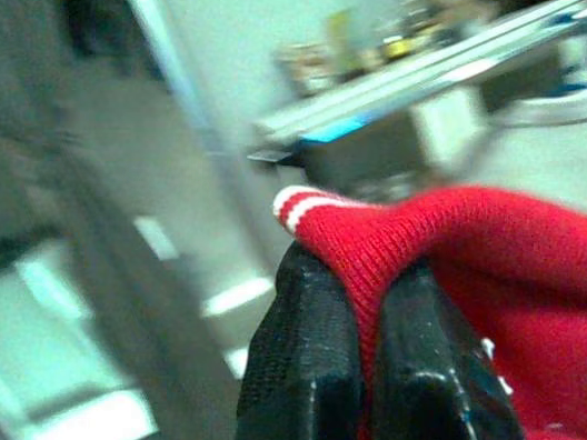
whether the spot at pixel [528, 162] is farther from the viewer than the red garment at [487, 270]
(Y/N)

Y

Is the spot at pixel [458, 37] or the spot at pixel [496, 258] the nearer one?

the spot at pixel [496, 258]

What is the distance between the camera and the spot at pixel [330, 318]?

63 millimetres

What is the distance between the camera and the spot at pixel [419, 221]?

69 millimetres

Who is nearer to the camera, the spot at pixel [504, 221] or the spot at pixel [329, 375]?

the spot at pixel [329, 375]

